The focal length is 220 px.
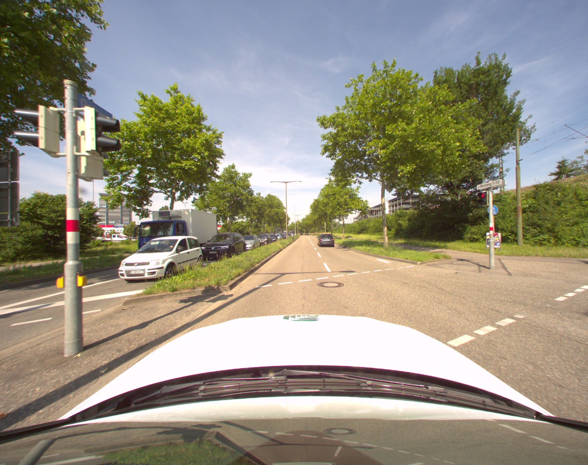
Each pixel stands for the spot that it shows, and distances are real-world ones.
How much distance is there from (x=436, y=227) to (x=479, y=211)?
25.3 ft

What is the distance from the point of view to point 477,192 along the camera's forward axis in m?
22.8

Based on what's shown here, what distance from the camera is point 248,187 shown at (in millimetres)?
35805

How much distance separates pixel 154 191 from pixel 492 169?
31577 millimetres

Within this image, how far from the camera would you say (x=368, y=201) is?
3304cm

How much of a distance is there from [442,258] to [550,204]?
1167 cm

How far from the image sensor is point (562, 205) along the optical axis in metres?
16.1

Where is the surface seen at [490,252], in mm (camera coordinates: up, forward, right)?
(-1243, 12790, 11166)

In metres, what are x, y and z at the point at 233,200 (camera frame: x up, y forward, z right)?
(4.78, 35.05, -10.21)

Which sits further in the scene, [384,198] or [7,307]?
[384,198]

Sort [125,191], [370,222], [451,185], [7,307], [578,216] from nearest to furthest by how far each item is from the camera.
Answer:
[7,307]
[578,216]
[125,191]
[451,185]
[370,222]

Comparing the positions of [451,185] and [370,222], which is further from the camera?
[370,222]

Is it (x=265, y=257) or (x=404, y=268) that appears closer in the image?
(x=404, y=268)

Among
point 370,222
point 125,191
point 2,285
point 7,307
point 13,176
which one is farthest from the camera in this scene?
point 370,222

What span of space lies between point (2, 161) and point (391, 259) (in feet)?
58.2

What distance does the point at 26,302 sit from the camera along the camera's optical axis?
208 inches

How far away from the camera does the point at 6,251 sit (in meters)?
14.1

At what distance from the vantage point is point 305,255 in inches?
546

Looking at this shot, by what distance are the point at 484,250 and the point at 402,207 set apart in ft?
119

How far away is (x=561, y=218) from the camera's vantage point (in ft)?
47.8

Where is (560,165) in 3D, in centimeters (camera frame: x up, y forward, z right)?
(1262, 4263, 5092)

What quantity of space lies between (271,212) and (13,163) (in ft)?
182

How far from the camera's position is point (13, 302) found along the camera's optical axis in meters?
5.23
